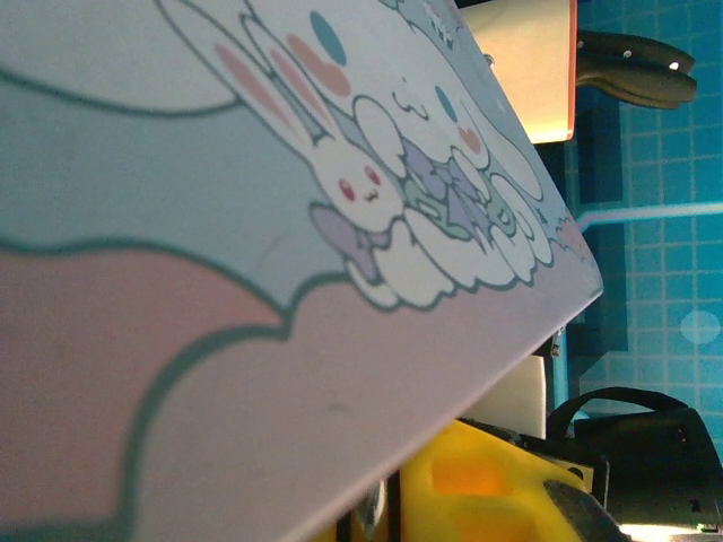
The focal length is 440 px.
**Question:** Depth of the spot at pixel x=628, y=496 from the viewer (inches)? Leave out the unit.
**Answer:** 8.1

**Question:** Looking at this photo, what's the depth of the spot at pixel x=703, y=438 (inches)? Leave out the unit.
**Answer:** 8.0

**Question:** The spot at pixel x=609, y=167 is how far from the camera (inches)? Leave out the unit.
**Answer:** 23.0

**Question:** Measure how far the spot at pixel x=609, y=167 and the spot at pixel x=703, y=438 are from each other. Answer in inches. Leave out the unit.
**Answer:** 18.5

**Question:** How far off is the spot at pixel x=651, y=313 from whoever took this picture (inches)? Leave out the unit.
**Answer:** 23.2

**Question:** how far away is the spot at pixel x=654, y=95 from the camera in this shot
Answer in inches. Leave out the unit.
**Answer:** 16.9

